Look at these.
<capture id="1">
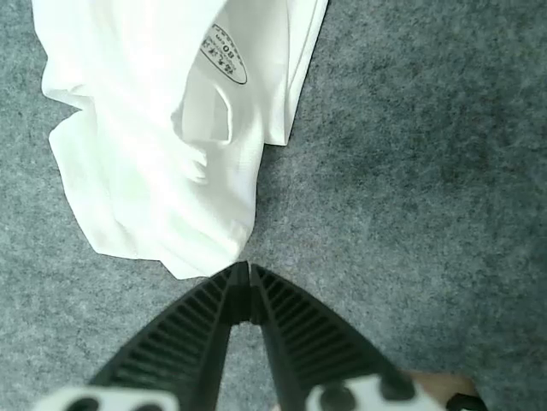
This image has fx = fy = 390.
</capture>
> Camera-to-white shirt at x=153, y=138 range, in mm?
146 mm
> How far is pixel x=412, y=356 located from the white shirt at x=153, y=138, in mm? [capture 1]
169 mm
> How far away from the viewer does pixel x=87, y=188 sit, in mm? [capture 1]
161 mm
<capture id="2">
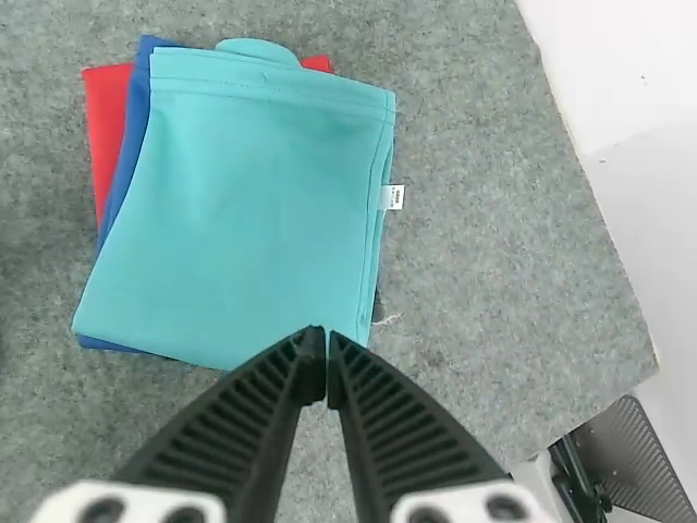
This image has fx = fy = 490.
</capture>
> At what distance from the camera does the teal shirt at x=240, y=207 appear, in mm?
255 mm
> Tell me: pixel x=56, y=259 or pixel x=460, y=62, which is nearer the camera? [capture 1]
Pixel x=460, y=62
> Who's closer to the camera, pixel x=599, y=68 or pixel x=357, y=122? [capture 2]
Pixel x=357, y=122
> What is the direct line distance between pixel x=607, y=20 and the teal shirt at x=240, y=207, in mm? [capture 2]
316 mm
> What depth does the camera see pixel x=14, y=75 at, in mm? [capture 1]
211 mm
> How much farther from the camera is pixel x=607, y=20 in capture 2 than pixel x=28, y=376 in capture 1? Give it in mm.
131 mm
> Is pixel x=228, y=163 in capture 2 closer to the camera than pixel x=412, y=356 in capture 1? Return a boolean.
False
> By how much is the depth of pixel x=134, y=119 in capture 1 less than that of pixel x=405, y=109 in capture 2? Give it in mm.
227 mm
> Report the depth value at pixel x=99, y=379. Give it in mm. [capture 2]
287 mm
